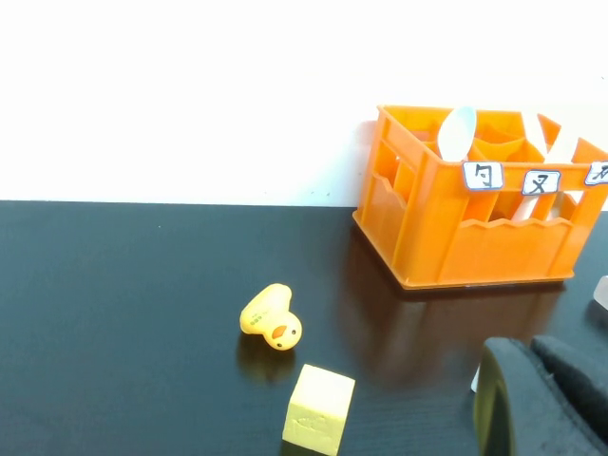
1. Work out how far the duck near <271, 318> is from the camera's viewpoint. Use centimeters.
44.3 cm.
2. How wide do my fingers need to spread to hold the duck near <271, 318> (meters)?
0.042 m.
